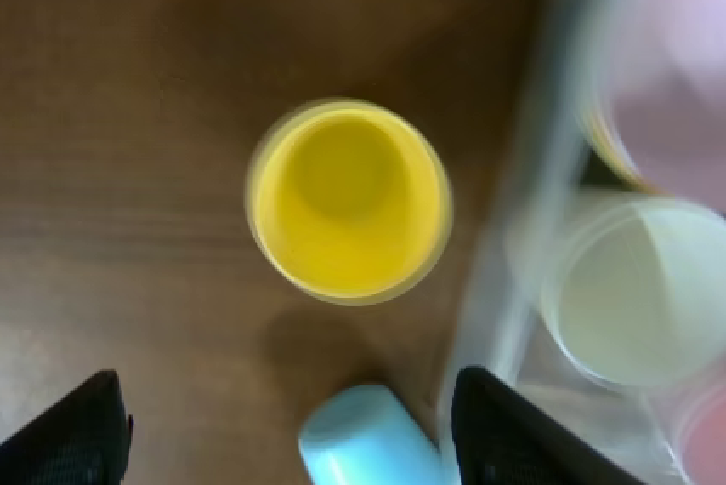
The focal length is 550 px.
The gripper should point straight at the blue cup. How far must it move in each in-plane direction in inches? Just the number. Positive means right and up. 1.5, -6.5
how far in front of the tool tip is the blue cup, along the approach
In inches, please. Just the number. 4.8
